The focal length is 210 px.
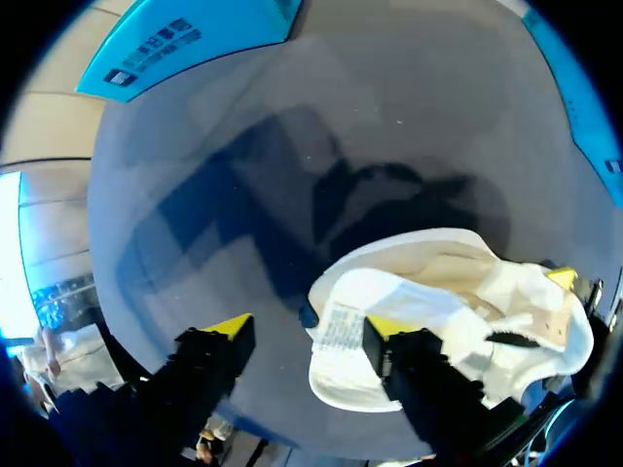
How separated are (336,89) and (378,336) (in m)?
0.184

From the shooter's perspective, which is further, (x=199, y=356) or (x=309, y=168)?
(x=309, y=168)

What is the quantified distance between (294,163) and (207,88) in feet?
0.507

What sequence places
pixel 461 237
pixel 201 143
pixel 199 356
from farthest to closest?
pixel 201 143 > pixel 461 237 > pixel 199 356

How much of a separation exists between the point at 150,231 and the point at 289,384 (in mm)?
274

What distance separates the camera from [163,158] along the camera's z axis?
19.8 cm

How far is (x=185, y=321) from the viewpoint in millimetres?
232

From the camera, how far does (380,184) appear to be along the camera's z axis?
0.494ft

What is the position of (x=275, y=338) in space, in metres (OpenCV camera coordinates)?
(-0.036, 0.105, 0.197)

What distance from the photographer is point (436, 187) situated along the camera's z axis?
139 millimetres

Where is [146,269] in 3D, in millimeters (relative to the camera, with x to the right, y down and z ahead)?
(-248, 47, 238)

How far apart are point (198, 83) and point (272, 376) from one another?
376 mm

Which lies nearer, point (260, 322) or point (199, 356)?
point (199, 356)

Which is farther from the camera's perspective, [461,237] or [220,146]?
[220,146]

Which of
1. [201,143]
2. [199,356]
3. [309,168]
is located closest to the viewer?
[199,356]

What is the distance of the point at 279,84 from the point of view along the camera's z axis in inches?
6.03

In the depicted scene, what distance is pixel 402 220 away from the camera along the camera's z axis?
0.495ft

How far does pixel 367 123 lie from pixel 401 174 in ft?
0.165

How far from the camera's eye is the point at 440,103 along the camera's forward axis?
4.86 inches

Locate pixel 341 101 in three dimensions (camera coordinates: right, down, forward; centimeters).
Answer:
(2.6, -11.5, 14.5)

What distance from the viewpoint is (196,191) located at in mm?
192

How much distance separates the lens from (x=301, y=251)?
175mm

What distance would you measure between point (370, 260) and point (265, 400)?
264mm
